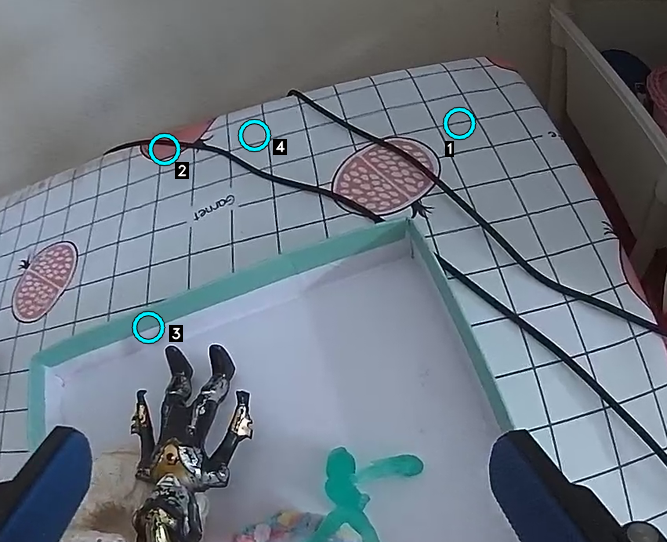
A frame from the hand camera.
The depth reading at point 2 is 364 mm.
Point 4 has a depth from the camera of 348 mm.
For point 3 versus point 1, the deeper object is point 1.
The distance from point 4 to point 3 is 170 mm.
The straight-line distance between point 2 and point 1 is 228 mm.
